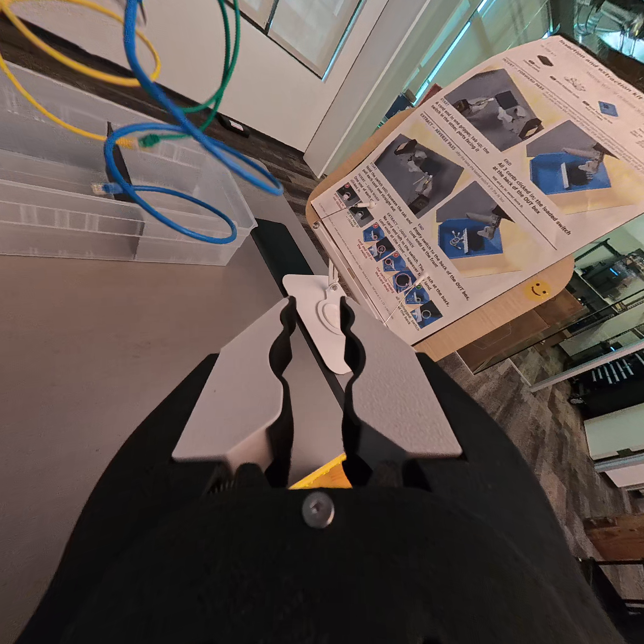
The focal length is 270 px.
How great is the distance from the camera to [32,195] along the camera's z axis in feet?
0.801

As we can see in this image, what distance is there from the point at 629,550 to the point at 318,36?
15.824 feet

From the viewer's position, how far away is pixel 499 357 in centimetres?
237.0

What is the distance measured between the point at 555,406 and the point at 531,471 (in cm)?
457.3

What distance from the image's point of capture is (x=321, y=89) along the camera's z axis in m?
2.852

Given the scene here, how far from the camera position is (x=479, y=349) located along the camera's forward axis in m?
2.464

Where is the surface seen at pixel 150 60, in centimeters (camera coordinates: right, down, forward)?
(-129.7, -198.3, 204.6)

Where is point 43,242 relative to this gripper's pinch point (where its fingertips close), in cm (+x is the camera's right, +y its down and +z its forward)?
(-29.9, -7.4, 13.8)

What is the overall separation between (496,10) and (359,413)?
5.174 m

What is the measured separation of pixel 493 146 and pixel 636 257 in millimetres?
6755

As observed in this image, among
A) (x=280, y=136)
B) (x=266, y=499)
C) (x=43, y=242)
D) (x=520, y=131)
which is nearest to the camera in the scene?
(x=266, y=499)

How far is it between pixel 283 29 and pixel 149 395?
3.357 meters

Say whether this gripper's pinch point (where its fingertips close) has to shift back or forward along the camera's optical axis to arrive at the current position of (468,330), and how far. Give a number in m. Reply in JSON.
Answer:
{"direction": "forward", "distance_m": 0.182}

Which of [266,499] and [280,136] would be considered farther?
[280,136]

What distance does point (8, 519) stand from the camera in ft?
0.636

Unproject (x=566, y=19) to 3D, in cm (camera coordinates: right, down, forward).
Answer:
(308.6, -381.9, 341.7)

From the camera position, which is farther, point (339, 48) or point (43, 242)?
point (339, 48)

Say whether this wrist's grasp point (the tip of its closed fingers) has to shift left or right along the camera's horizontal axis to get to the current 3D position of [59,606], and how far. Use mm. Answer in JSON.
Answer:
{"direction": "left", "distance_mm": 39}

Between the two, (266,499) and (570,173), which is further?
(570,173)

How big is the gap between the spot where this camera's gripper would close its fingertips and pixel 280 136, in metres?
3.598

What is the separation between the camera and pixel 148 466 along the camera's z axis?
0.202 ft

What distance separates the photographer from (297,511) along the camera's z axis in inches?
1.99

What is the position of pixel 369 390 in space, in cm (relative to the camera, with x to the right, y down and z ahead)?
(1.4, 2.0, 8.1)

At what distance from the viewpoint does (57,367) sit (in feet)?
0.847

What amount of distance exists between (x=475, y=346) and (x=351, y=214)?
2.505m

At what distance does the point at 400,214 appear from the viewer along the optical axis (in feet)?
1.268

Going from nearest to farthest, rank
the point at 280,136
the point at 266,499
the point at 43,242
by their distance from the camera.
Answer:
1. the point at 266,499
2. the point at 43,242
3. the point at 280,136
